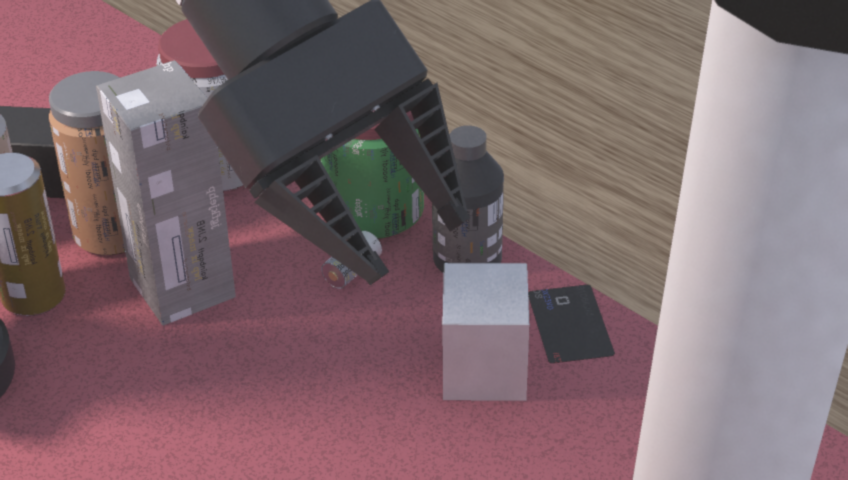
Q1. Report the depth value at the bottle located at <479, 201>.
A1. about 1.29 m

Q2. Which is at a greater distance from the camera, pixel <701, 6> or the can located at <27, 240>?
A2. pixel <701, 6>

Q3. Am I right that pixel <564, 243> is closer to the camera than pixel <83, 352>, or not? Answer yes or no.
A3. no

